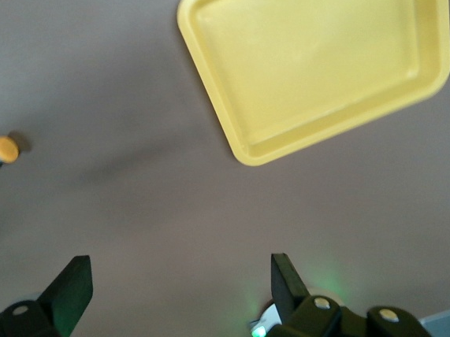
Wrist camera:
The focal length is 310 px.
Q1. What depth would a depth sensor at the camera report for the yellow tray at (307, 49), in millimeters?
A1. 429 mm

Q2. how do i move the hand so it points straight at the yellow tray, left/right and up/down
[millimeters]
A2. 163 mm to the right, 169 mm up

